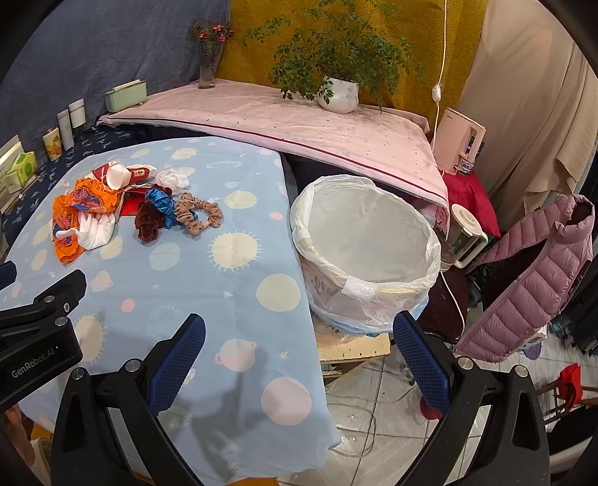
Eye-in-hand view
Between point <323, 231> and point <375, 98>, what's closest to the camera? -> Point <323, 231> is nearer.
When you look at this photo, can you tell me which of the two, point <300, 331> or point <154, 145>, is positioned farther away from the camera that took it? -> Point <154, 145>, by depth.
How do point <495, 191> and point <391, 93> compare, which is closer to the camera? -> That would be point <391, 93>.
